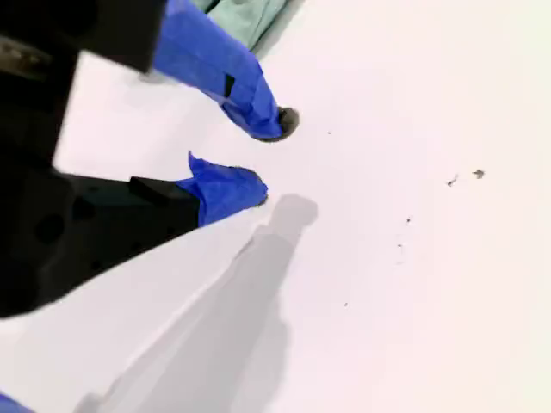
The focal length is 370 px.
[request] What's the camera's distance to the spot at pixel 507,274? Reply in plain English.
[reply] 11.3 cm from the camera.
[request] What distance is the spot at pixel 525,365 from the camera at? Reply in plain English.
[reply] Approximately 9.8 cm.
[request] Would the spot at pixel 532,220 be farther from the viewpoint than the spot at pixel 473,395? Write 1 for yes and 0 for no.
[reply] 1
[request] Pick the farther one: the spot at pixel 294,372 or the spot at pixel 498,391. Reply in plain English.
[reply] The spot at pixel 294,372.
